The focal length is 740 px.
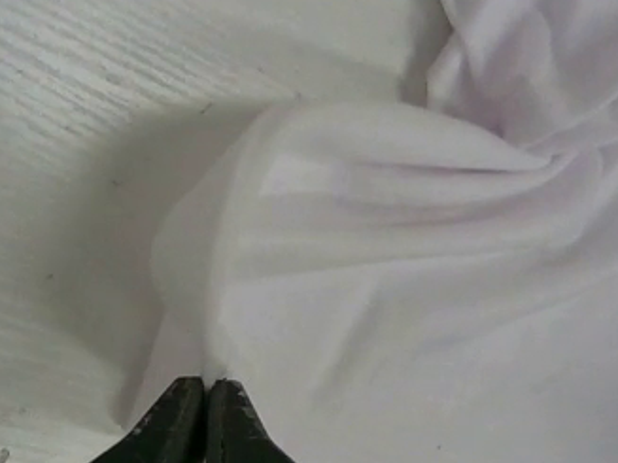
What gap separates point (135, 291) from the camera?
18.3 centimetres

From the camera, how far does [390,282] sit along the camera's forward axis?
23.7 cm

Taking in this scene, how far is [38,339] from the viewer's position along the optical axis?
0.168 meters

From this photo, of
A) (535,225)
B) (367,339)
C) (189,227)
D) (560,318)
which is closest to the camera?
(189,227)

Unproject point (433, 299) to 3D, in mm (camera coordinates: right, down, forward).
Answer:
(41, 23, 251)

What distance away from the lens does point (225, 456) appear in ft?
0.317

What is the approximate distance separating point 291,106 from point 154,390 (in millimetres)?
84

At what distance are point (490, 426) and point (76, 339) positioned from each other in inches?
6.77

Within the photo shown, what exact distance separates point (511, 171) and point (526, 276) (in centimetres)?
4.8

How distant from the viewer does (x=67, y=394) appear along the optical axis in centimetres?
17.4

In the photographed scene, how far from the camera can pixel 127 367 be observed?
7.24 inches

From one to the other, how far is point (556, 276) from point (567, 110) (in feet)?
0.221

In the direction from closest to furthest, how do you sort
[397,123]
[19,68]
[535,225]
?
[19,68] → [397,123] → [535,225]

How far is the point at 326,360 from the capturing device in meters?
0.225

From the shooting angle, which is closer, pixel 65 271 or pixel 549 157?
pixel 65 271

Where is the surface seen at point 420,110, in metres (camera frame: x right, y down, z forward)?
(0.031, -0.034, 0.217)

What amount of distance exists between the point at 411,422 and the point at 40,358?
136mm

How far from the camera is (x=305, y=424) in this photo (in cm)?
22.4

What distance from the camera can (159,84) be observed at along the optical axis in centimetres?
18.2

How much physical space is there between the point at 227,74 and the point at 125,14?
0.101 feet

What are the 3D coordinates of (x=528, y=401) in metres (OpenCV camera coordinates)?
(0.086, 0.067, 0.295)

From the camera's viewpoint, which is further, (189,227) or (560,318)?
(560,318)

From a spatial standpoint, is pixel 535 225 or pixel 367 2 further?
pixel 535 225
